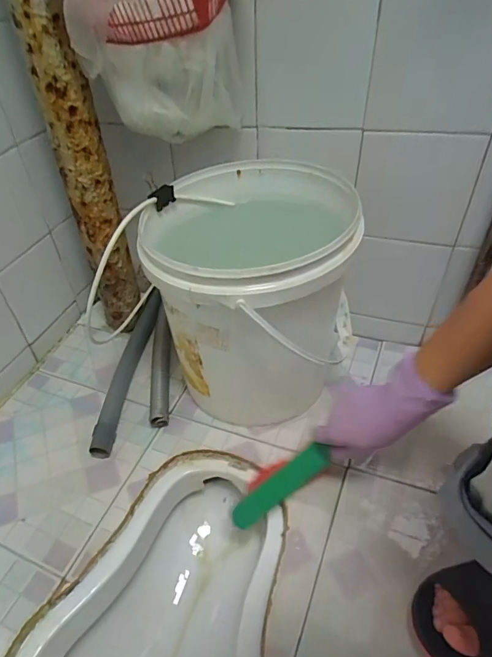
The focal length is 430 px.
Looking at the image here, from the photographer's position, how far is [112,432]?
0.669 metres

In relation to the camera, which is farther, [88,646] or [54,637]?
[88,646]

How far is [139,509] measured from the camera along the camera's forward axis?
599 mm

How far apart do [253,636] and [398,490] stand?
27.0cm

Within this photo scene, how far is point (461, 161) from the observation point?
632 mm

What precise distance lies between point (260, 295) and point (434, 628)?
1.311 ft

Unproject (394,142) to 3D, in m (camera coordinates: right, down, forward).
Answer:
(0.189, -0.239, 0.632)

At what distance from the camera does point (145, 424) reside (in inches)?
27.83

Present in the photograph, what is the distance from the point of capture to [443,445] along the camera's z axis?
0.779m

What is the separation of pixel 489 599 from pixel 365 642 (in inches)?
5.51

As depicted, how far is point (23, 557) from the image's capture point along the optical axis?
530mm

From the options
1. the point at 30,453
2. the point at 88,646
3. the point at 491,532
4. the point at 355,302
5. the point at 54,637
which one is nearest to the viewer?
the point at 491,532

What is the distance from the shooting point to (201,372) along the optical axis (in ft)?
2.087

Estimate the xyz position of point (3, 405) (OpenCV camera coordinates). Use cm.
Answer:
(-44.0, 14.1, 72.6)

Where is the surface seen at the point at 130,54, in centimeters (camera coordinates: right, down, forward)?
(-14.8, -33.6, 57.0)

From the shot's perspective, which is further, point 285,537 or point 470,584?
point 285,537

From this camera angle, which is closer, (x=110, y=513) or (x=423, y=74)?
(x=110, y=513)

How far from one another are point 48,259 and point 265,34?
514mm

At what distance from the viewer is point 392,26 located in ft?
1.983

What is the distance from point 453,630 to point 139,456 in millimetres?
450

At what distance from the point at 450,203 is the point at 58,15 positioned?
575 millimetres

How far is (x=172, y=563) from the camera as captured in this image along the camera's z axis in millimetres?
641

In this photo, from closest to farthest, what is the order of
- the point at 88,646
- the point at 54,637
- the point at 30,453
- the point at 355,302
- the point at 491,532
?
the point at 491,532, the point at 54,637, the point at 88,646, the point at 30,453, the point at 355,302
